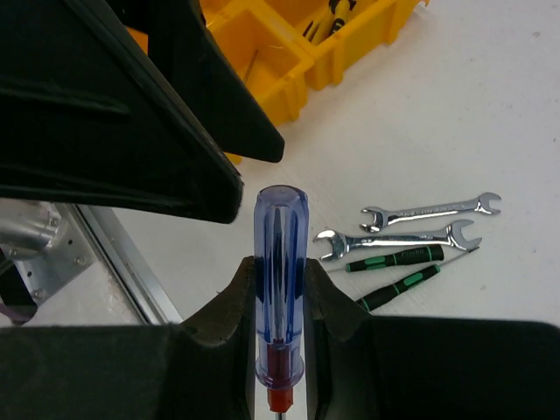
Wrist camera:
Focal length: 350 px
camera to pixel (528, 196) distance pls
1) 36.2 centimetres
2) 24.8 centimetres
1
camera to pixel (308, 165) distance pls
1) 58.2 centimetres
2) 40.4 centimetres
2
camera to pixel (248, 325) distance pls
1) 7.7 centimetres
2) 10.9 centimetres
1
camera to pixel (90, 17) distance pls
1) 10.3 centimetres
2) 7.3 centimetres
2
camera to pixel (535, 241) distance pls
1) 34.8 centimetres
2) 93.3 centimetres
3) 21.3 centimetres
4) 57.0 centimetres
1
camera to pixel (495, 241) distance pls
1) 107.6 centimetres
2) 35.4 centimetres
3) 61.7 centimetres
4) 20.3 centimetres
2
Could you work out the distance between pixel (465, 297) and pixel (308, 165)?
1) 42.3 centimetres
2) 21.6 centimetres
2
